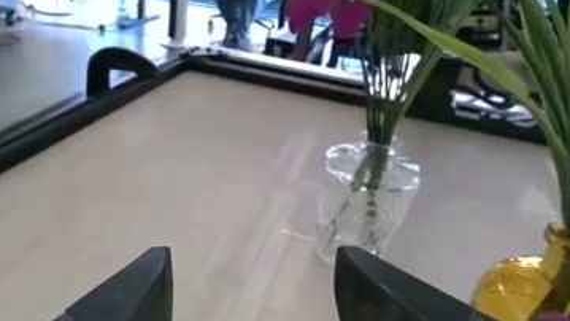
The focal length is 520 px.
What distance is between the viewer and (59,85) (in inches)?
116.59

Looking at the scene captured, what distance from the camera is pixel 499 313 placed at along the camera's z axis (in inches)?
9.91

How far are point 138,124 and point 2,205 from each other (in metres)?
0.218

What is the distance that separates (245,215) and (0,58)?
11.158 feet

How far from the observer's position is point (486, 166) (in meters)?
0.645

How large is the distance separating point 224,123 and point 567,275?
1.486 feet

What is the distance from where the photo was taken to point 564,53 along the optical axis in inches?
8.00

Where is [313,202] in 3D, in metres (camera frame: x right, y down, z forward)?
(0.025, 0.040, 0.489)

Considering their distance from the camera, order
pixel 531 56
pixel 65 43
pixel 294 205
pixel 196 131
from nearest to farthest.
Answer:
pixel 531 56 < pixel 294 205 < pixel 196 131 < pixel 65 43

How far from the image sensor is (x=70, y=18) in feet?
13.541

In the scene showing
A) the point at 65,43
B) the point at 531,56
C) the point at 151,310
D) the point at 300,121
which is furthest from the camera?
the point at 65,43

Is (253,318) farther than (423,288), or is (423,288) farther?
(253,318)

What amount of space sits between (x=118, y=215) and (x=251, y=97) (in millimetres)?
355

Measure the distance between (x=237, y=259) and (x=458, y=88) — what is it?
469 millimetres

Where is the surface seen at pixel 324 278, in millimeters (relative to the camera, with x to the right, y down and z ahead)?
(28, 88, 388)

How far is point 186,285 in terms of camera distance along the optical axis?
35.0 cm

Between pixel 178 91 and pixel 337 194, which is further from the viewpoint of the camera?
pixel 178 91

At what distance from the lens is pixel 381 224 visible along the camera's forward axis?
14.28 inches

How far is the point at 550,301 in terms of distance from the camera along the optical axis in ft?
0.793

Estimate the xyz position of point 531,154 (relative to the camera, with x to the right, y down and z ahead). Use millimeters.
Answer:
(307, -6, 703)

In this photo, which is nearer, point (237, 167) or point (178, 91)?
point (237, 167)

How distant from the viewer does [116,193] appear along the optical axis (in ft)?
1.448

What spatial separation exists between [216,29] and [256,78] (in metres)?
3.099
